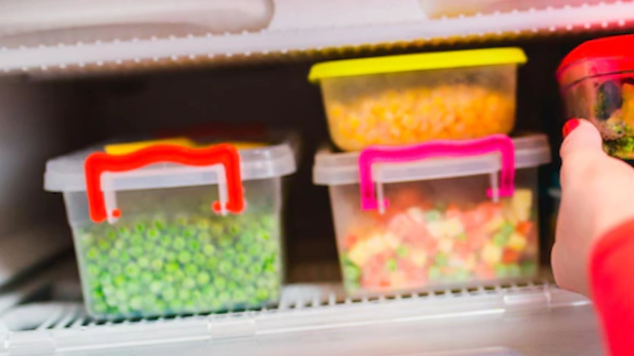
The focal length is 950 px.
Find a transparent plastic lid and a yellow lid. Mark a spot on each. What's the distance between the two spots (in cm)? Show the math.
Transparent plastic lid: pixel (175, 171), depth ≈ 59.6 cm
Yellow lid: pixel (417, 63), depth ≈ 59.3 cm
Difference in the image plane ≈ 16.6 cm
Depth difference = 59.6 − 59.3 = 0.3 cm
Total distance = √(difference in the image plane² + depth difference²) = √(16.6² + 0.3²) = 16.6 cm
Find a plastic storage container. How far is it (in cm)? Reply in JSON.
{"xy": [176, 225], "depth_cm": 61.1}
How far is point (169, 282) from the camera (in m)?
0.613
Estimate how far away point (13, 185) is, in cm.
68.0
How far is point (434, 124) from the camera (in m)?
0.614
